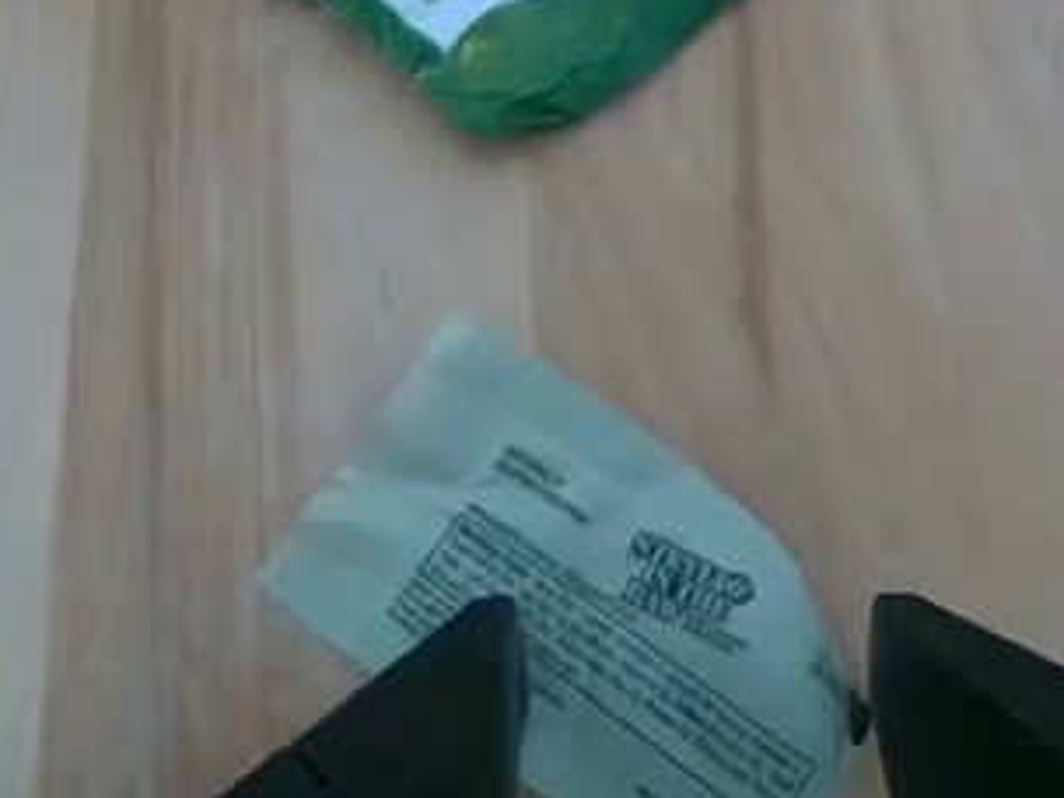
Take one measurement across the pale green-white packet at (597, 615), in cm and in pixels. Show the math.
Physical size ≈ 5.7 cm
Edges: (360, 446), (839, 787)
Size in the image = sqrt((839 - 360)^2 + (787 - 446)^2) = 588 px
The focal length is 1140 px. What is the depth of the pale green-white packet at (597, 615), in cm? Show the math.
Distance = focal length * physical size / size in the image = 1140 * 5.7 / 588 = 11.1 cm
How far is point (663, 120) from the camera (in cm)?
12.5
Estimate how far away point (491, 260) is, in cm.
11.8
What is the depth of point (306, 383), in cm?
11.2
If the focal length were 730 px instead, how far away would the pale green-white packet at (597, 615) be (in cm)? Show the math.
Distance = focal length * physical size / size in the image = 730 * 5.7 / 588 = 7.1 cm
